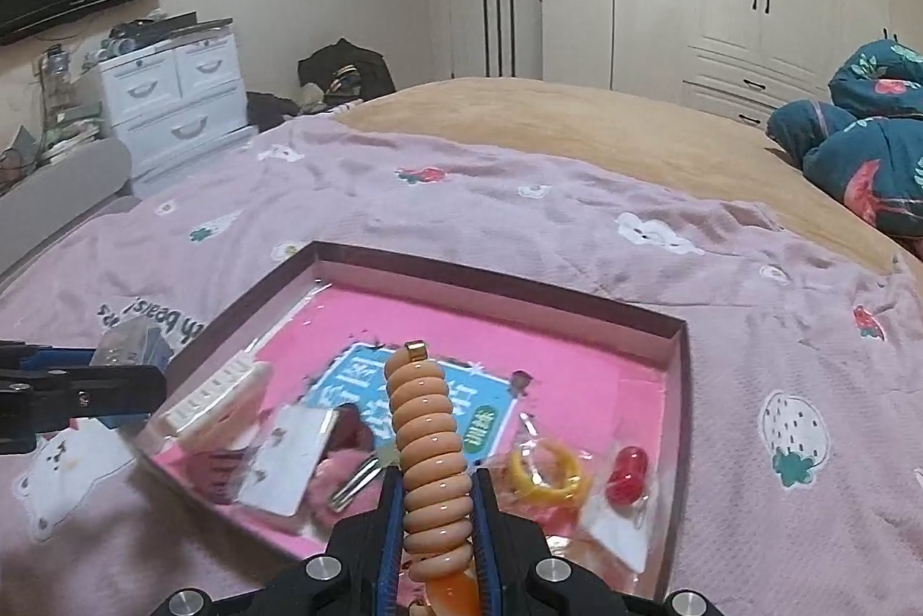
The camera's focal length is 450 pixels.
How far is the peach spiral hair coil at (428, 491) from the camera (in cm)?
11.1
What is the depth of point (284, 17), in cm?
162.5
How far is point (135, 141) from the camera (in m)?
1.031
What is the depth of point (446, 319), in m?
0.337
